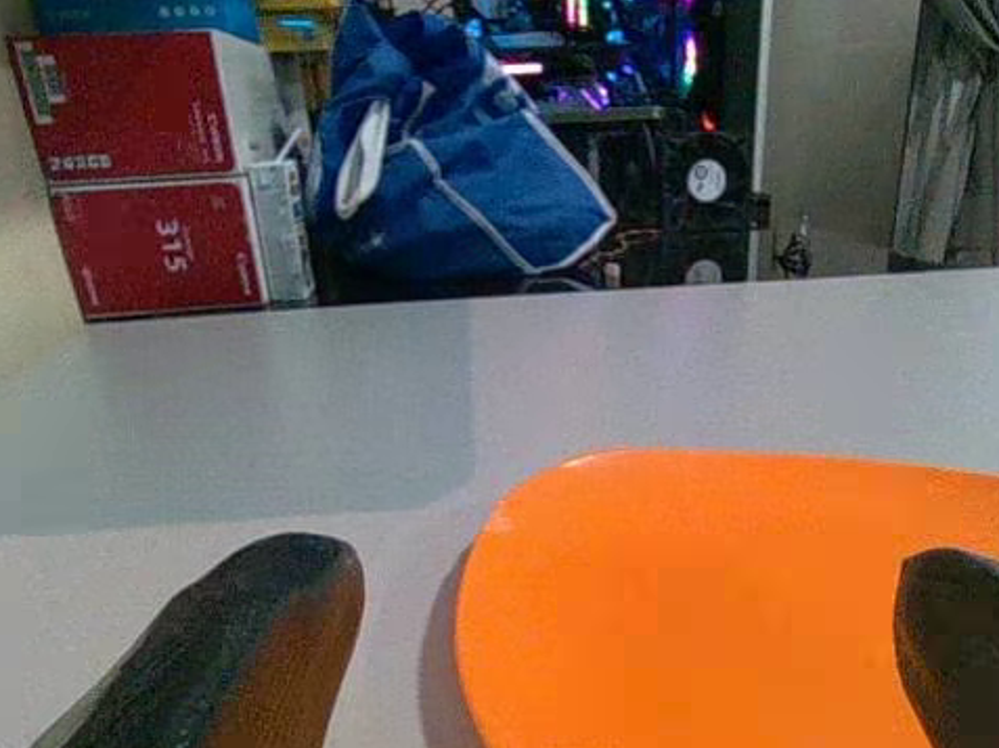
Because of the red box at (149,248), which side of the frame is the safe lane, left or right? Right.
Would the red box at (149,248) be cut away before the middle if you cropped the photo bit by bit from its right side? No.
